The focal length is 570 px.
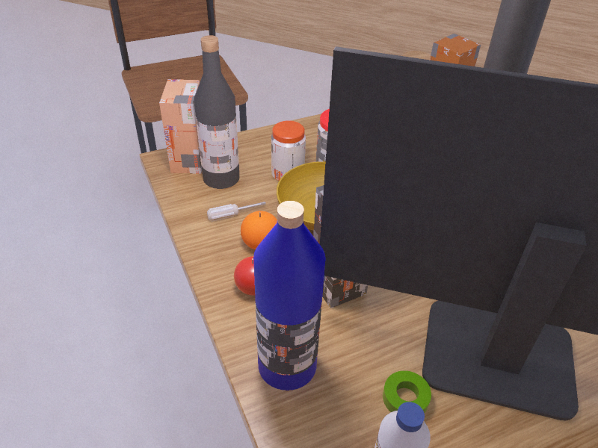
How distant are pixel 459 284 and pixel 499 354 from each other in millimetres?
130

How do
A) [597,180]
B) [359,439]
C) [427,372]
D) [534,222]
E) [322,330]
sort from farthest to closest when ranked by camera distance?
[322,330], [427,372], [359,439], [534,222], [597,180]

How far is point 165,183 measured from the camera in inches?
45.47

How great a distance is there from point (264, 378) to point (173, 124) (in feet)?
1.767

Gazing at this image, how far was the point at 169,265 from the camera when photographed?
2197mm

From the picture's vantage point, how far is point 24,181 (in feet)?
8.368

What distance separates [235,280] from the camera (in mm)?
921

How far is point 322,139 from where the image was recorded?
3.755 ft

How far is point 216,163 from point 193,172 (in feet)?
0.322

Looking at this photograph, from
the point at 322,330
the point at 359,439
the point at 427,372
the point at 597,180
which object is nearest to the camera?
the point at 597,180

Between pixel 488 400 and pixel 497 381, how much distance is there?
3.6 centimetres

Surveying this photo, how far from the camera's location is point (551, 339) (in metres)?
0.882

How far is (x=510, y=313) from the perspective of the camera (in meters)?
0.756

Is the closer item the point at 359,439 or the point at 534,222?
the point at 534,222

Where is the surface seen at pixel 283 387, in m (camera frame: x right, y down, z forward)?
(-0.022, 0.235, 0.812)

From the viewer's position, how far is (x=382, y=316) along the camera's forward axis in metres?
0.919

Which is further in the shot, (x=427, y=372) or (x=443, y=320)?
(x=443, y=320)

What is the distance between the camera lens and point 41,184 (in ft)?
8.315

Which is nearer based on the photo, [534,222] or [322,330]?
[534,222]

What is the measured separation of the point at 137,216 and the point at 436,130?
1954mm

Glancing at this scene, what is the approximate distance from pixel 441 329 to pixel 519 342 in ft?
0.434

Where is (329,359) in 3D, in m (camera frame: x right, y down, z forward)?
(0.046, 0.206, 0.857)

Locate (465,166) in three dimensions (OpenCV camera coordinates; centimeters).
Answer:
(19.3, -6.6, 65.5)
